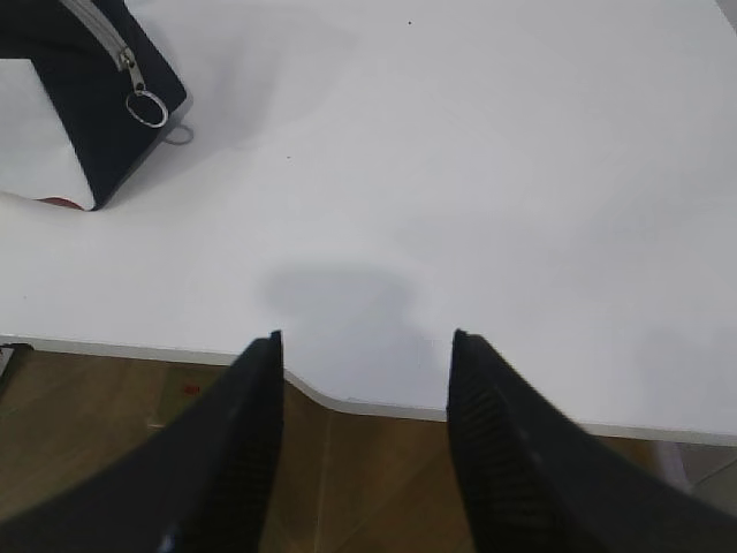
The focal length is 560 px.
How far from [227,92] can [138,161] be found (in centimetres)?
10.9

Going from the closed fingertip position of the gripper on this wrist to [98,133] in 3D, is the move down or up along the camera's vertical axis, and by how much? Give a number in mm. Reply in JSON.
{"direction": "up", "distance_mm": 105}

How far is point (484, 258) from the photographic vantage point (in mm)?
407

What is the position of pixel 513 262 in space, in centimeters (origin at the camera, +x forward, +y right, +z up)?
(40.6, 10.2, -0.5)

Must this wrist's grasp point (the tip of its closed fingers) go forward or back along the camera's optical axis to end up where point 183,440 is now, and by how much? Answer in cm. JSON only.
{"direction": "back", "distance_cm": 4.2}

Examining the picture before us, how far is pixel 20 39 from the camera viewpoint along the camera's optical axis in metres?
0.315

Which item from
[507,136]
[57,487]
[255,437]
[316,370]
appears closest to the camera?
[255,437]

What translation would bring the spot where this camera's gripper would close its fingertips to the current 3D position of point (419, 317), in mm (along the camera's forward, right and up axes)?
(252, 33, -16)

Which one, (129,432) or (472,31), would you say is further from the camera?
(129,432)

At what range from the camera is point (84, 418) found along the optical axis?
107.4cm

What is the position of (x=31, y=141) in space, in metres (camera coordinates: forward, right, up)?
(0.358, -0.213, 0.072)

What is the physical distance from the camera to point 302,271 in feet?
1.277

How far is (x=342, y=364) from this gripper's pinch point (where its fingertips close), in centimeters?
23.2

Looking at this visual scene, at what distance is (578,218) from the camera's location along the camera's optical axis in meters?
0.436

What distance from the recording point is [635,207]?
0.446m

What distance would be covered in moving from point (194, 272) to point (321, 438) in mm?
777

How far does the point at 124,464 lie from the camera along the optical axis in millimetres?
74

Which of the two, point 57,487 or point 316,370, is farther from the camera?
point 57,487

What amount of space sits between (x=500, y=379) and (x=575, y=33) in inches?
22.82

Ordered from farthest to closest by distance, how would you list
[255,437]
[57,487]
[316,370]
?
[57,487]
[316,370]
[255,437]

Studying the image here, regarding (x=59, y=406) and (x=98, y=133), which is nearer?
(x=98, y=133)

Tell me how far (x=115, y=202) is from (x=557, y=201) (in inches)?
13.18

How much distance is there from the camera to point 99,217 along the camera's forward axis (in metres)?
0.406

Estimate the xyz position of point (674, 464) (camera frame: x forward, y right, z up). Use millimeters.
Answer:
(1014, 540, -373)

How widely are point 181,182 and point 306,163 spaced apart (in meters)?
0.097

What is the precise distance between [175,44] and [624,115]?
41.8 centimetres

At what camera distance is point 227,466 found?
7.8 centimetres
